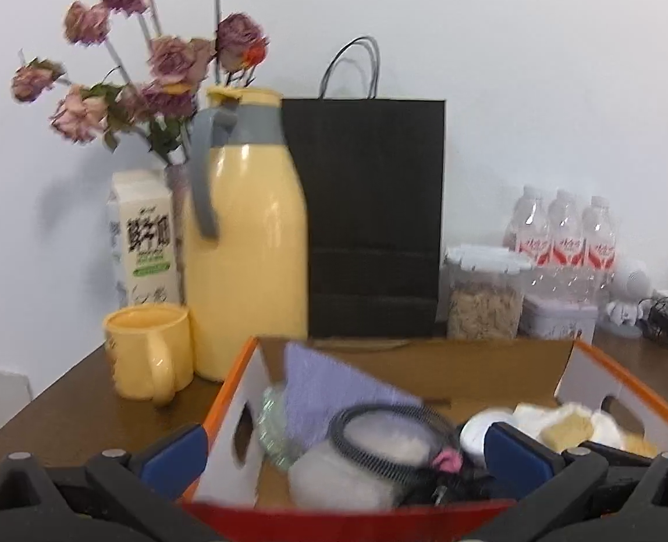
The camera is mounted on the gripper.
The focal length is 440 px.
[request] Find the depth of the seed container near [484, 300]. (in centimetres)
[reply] 55.1
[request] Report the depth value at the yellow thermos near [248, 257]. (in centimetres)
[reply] 43.2
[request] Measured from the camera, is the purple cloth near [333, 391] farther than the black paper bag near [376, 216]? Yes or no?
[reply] No.
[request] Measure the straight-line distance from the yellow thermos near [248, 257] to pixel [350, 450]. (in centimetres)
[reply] 24.1
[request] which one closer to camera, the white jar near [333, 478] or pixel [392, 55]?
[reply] white jar near [333, 478]
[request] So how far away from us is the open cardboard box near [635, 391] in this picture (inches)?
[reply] 11.2
